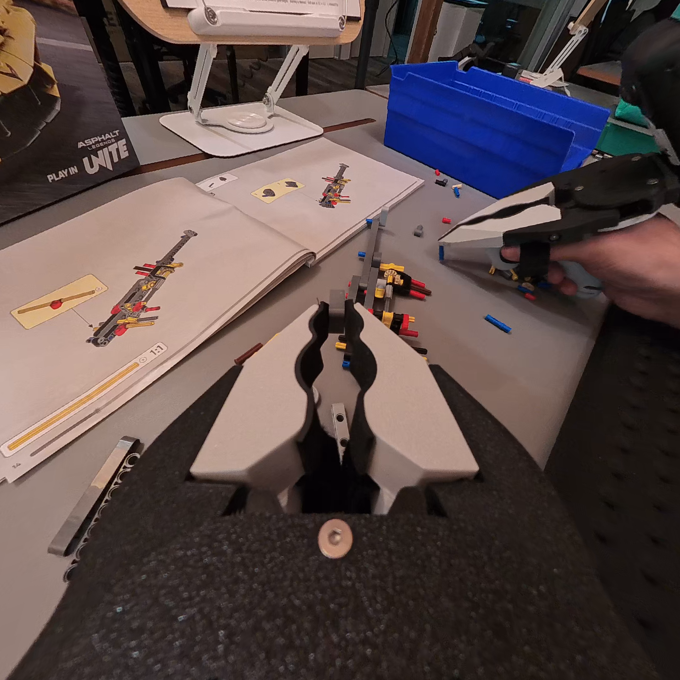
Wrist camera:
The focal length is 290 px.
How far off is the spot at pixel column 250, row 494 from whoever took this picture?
Roughly 0.060 metres from the viewpoint.
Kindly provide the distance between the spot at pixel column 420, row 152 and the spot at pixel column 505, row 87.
Roughly 0.213 metres in a straight line.
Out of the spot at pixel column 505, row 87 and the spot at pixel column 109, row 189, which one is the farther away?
I think the spot at pixel column 505, row 87.
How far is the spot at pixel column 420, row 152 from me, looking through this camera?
Around 0.471 metres.
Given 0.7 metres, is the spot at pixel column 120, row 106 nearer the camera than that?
no
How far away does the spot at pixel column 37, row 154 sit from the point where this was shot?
About 0.262 metres from the camera.
